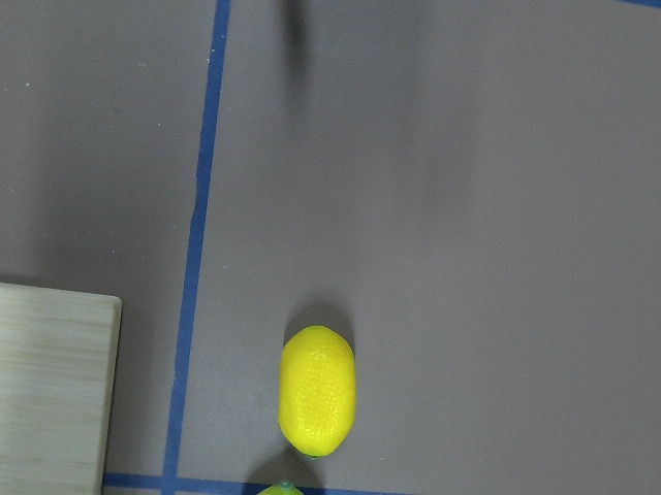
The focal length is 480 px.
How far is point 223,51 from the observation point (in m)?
0.33

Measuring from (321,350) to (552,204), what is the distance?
201mm

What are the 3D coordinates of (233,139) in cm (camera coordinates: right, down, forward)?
(-6.9, -7.5, 33.5)

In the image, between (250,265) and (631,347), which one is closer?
(250,265)

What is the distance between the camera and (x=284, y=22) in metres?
0.33

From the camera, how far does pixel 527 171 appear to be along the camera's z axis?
0.35m

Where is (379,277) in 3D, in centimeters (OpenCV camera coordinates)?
(3.5, 2.3, 34.5)

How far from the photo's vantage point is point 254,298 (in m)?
0.34

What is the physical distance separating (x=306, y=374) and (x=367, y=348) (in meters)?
0.06

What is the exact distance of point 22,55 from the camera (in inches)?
12.68

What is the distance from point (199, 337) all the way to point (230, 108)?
0.16 metres

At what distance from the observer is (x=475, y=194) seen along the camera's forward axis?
349 mm

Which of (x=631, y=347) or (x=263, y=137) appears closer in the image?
(x=263, y=137)

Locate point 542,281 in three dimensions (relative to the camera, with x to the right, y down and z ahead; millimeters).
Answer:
(156, 26, 354)

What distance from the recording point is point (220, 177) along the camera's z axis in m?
0.34

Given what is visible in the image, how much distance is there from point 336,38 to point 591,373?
31.0 centimetres

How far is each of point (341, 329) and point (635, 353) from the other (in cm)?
22.5

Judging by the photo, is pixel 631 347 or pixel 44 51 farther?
pixel 631 347

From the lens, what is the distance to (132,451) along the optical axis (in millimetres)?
335

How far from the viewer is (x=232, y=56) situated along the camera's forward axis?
1.091 ft

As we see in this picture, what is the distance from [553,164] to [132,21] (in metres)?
0.32
